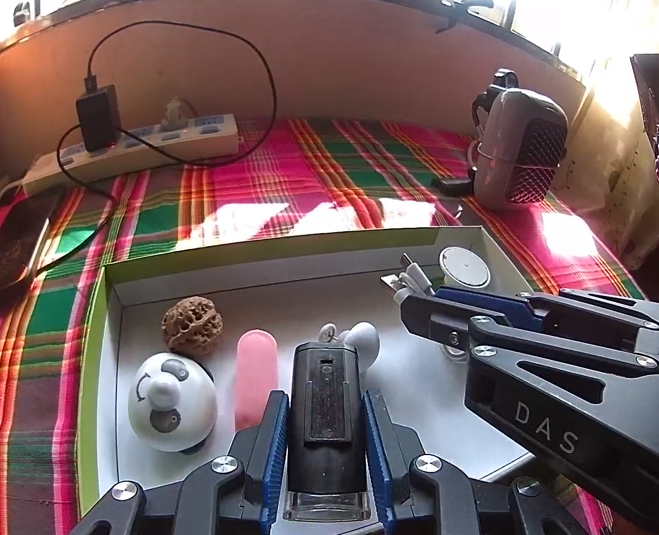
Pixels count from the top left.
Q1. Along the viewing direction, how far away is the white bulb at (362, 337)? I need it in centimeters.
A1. 15 cm

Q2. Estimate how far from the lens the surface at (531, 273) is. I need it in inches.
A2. 10 in

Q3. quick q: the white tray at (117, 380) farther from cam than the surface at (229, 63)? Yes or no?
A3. no

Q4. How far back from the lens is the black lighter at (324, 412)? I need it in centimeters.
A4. 10 cm

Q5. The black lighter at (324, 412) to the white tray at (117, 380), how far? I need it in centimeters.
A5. 11 cm

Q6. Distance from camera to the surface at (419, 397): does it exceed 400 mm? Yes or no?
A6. no

